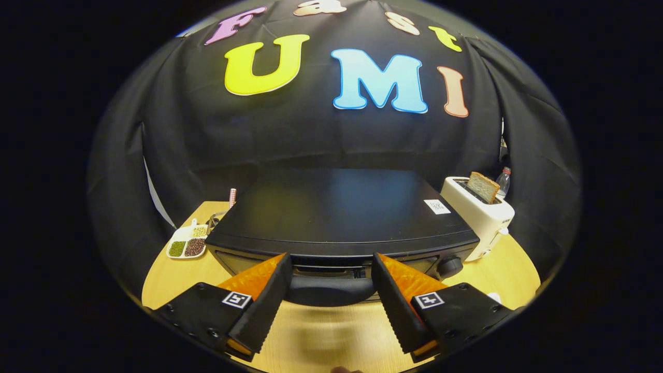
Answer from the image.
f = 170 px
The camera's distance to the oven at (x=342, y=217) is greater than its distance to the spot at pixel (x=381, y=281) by 86 mm.
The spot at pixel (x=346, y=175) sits 303 mm from the camera.
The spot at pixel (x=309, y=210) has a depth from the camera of 202 mm.
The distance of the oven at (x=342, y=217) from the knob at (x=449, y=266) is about 156 mm.
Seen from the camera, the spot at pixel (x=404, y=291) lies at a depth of 75 mm.
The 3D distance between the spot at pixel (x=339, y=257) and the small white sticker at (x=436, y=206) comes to 165 mm.
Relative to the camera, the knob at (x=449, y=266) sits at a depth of 146 mm.
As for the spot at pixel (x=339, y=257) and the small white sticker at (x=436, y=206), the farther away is the small white sticker at (x=436, y=206).
